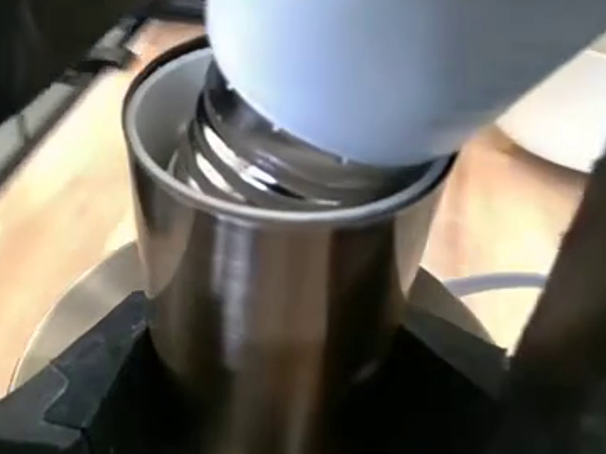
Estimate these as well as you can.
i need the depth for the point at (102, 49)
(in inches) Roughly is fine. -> 20 in
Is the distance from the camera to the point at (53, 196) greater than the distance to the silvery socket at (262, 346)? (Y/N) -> Y
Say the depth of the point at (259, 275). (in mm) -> 63 mm
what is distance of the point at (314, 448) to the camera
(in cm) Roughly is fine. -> 9 cm
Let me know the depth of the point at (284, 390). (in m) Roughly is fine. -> 0.08 m
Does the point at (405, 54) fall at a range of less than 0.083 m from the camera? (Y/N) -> Y
